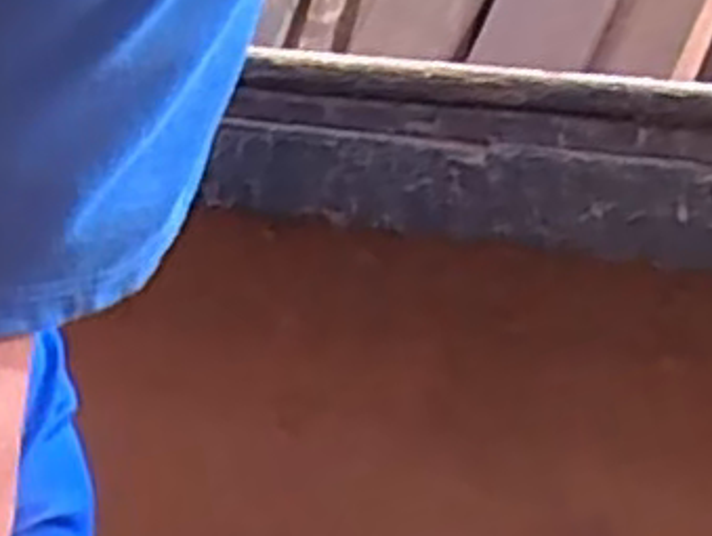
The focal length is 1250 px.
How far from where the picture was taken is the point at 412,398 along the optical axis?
783 millimetres

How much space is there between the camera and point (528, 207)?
592mm

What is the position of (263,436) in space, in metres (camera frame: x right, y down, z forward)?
(-0.055, 0.103, 0.819)

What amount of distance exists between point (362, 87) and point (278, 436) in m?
0.27

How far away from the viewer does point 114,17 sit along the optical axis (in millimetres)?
304

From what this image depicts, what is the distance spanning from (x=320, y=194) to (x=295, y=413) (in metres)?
0.22

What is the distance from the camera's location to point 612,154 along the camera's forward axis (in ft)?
1.87

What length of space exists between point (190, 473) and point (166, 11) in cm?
56.4

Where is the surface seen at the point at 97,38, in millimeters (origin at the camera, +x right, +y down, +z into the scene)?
(-60, -55, 305)

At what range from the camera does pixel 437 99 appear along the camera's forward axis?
610mm

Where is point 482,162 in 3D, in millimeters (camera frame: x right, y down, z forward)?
(60, -50, 599)

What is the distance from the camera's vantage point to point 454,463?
0.78 metres

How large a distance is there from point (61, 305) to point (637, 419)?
16.99 inches

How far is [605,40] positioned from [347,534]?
68.3cm

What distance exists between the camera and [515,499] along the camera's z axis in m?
0.76

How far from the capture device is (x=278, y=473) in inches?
32.17

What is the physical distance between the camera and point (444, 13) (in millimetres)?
1404
